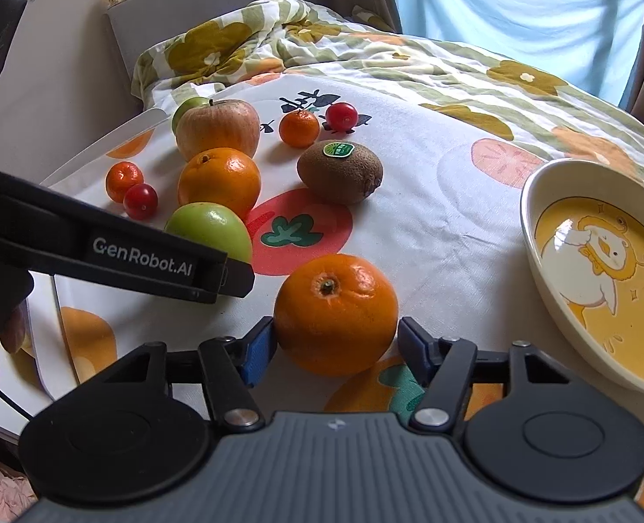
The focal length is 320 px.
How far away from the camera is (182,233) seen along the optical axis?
161mm

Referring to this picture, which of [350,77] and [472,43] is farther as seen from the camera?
[472,43]

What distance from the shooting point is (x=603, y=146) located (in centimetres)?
54.4

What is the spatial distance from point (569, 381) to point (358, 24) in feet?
5.020

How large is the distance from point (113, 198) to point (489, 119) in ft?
2.390

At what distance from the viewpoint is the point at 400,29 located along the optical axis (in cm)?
133.1

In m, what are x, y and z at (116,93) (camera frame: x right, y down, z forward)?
(-0.811, -0.639, 0.945)

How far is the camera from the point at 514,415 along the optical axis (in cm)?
5.2

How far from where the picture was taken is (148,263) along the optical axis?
102mm

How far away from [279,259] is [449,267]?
0.344 ft

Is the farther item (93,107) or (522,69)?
(93,107)

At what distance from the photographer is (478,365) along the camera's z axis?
85 millimetres

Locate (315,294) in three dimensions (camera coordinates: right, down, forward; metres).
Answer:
(-0.003, 0.012, 0.121)

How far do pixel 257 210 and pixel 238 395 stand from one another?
18.3 cm

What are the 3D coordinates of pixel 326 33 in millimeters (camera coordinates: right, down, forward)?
(8, -894, 1043)

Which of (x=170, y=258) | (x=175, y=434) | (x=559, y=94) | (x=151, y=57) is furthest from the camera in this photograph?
(x=151, y=57)

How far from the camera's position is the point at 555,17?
78.1cm

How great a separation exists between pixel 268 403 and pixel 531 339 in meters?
0.143

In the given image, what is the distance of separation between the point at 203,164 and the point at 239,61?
88.9 centimetres

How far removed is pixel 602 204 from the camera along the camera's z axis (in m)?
0.192

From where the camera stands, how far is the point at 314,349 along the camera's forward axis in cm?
11.7

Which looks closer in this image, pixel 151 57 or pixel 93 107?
pixel 151 57

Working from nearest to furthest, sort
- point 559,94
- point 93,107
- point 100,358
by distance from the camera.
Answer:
point 100,358, point 559,94, point 93,107
